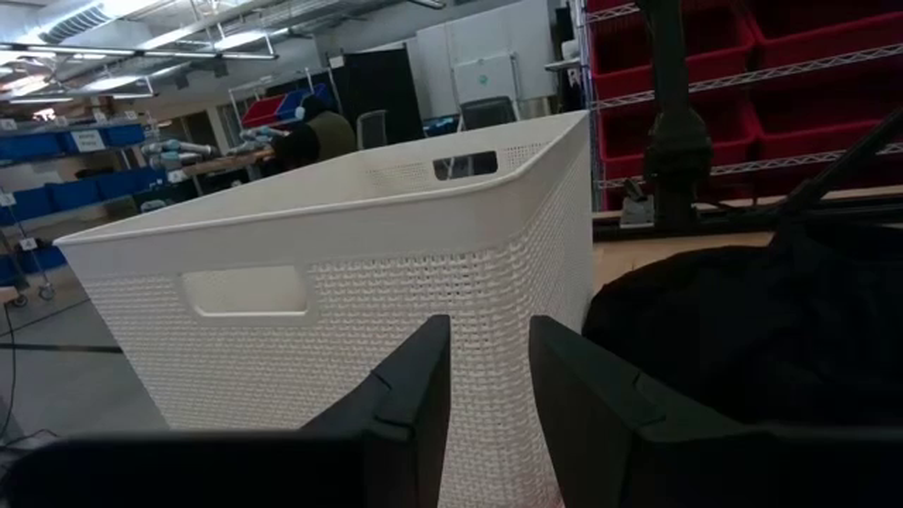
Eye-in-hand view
Input: Left or right of the gripper: the bin near 325,282? Return JSON.
Output: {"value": "left"}
Input: Along the gripper's pointing direction, would the bin near 325,282 lie beyond a 1.6 inches advance? Return JSON.
Output: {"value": true}
